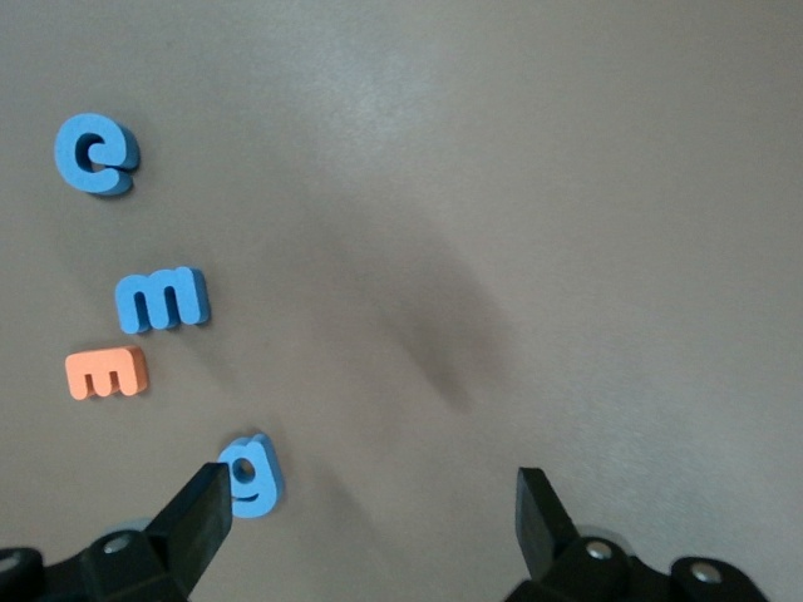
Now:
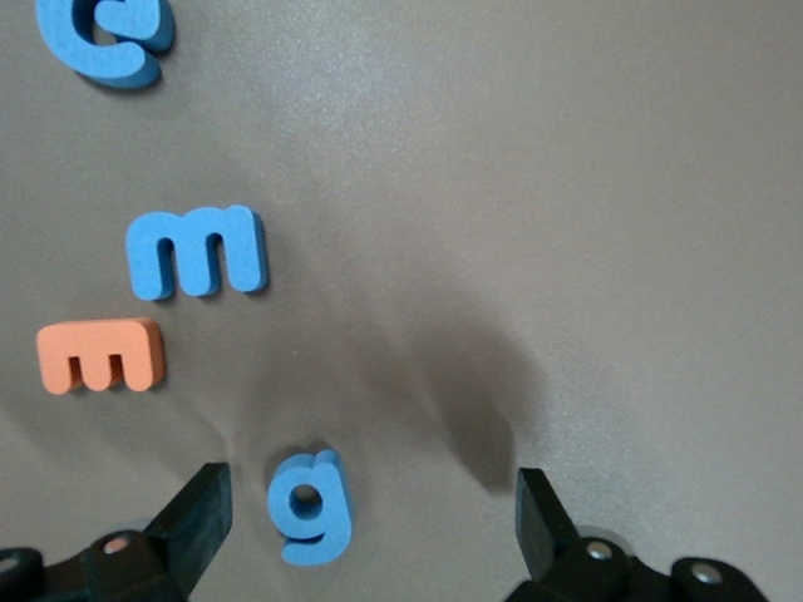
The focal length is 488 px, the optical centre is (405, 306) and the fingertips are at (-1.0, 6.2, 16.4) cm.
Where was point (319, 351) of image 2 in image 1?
[249, 363]
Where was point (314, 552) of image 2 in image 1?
[252, 507]
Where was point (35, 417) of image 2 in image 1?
[67, 415]
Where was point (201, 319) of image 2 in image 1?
[168, 344]
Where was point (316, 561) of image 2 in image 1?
[254, 514]
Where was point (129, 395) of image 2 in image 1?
[125, 399]
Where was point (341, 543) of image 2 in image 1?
[270, 501]
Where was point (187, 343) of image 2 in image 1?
[160, 361]
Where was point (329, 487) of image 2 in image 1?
[258, 459]
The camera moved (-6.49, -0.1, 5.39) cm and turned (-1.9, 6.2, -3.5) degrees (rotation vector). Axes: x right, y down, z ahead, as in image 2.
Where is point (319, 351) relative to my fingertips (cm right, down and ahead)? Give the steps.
In image 1: (249, 363)
Lens distortion: small
Without the rotation = (249, 363) rotated by (1.9, -6.2, 3.5) degrees = (186, 337)
Disparity in x = 186 − 319 = -133 px
Pixels from centre = 186 − 405 = -219 px
Depth = (focal length × move right − pixels from centre × move ahead) / disparity = (488 × (-6.49) − (-219) × 5.39) / (-133) = (-3167.12 − (-1180.41)) / (-133) = -1986.71 / (-133) = 14.9 cm
Right of the camera = (x − centre x) × depth / focal length = (319 − 405) × 14.9 / 488 = -2.6 cm
Down from the camera = (y − centre y) × depth / focal length = (351 − 306) × 14.9 / 488 = 1.4 cm
From the fingertips = (right, down, depth) − fingertips = (-2.6, 1.4, 14.9) − (-1.0, 6.2, 16.4) = (-1.6, -4.8, -1.5) cm
Is that point where the fingertips would close? no
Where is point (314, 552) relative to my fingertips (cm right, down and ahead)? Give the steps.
In image 1: (252, 507)
Lens distortion: small
Without the rotation = (252, 507) rotated by (1.9, -6.2, 3.5) degrees = (182, 485)
Disparity in x = 182 − 314 = -132 px
Pixels from centre = 182 − 405 = -223 px
Depth = (focal length × move right − pixels from centre × move ahead) / disparity = (488 × (-6.49) − (-223) × 5.39) / (-132) = (-3167.12 − (-1201.97)) / (-132) = -1965.15 / (-132) = 14.9 cm
Right of the camera = (x − centre x) × depth / focal length = (314 − 405) × 14.9 / 488 = -2.8 cm
Down from the camera = (y − centre y) × depth / focal length = (552 − 306) × 14.9 / 488 = 7.5 cm
From the fingertips = (right, down, depth) − fingertips = (-2.8, 7.5, 14.9) − (-1.0, 6.2, 16.4) = (-1.8, 1.3, -1.5) cm
Is that point where the fingertips would close? maybe
